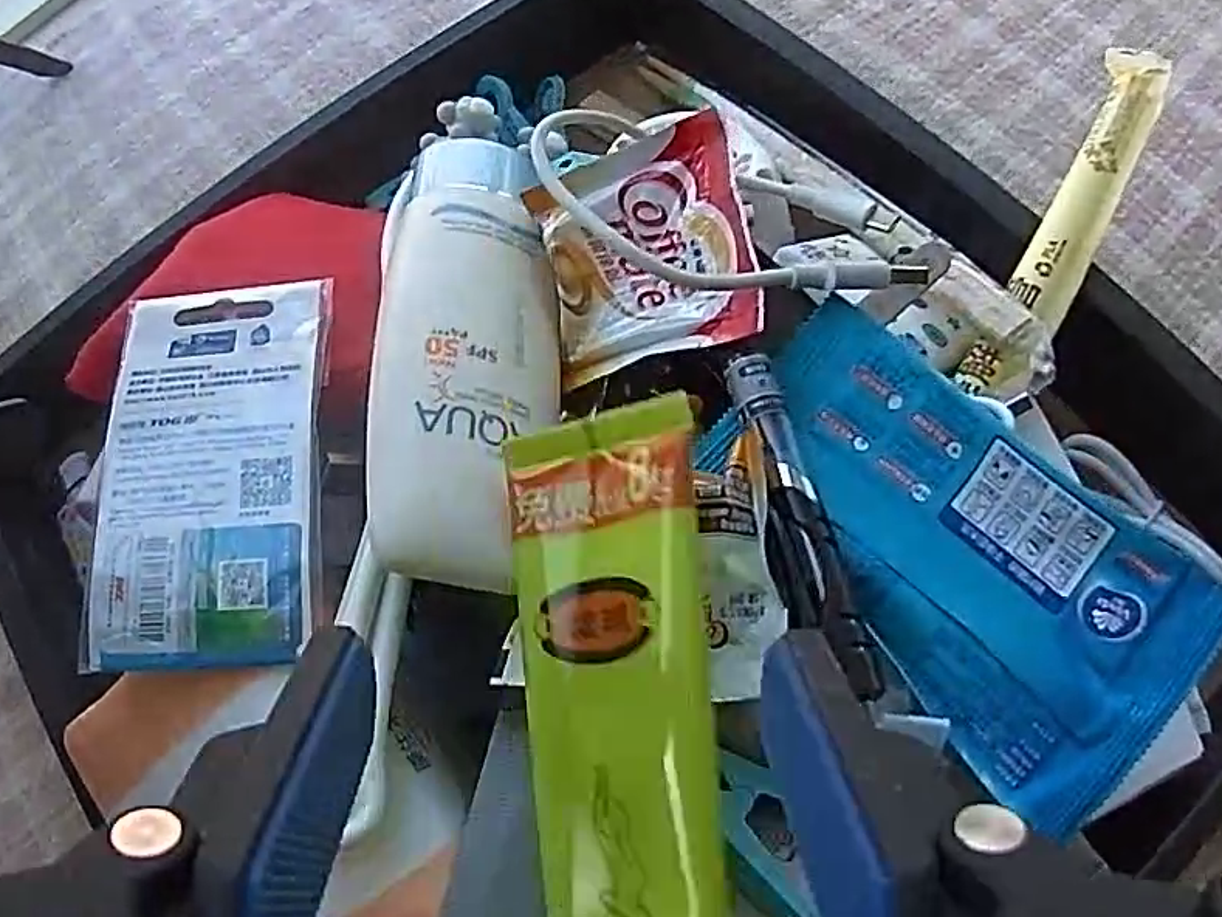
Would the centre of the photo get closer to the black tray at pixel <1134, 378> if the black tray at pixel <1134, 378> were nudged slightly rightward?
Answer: no
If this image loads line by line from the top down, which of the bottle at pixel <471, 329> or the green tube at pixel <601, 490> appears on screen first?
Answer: the bottle
